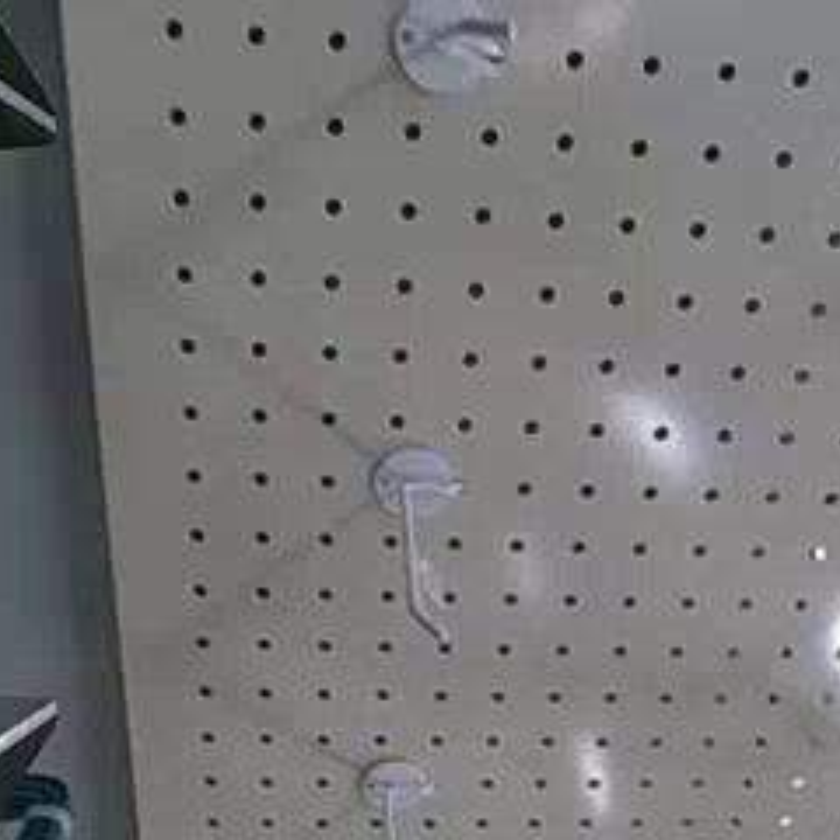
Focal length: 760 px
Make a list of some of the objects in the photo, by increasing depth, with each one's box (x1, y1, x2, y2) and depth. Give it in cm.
- white pegboard hook: [371, 448, 466, 644], 33.2 cm
- white pegboard hook: [360, 760, 434, 840], 39.5 cm

